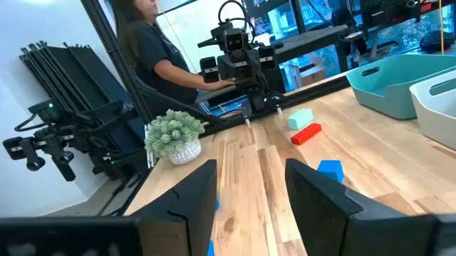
Input: If the blue block at <330, 167> gets picked up only if it is not farther from the camera than the red bar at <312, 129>, does the blue block at <330, 167> get picked up?
Output: yes
Input: Would a camera move just long enough to touch the blue block at <330, 167> be too short to touch the red bar?
Output: yes
